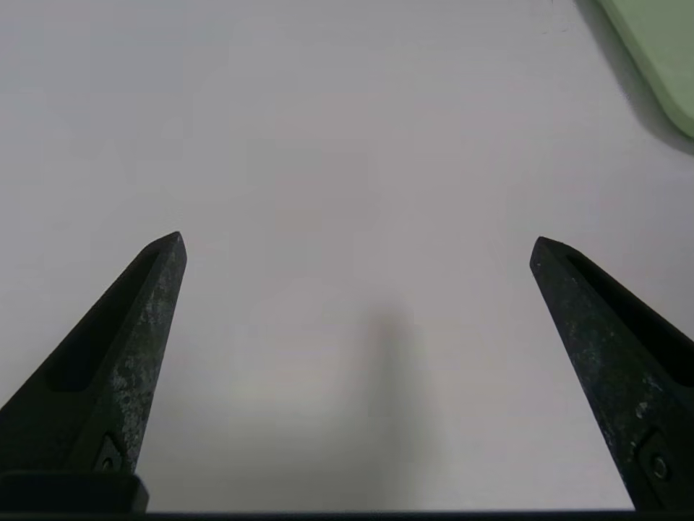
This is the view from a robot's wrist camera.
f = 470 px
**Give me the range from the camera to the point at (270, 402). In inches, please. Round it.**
Approximately 7in

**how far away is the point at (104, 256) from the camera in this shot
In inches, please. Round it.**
Approximately 8in

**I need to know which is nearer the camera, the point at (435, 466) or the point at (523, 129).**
The point at (435, 466)

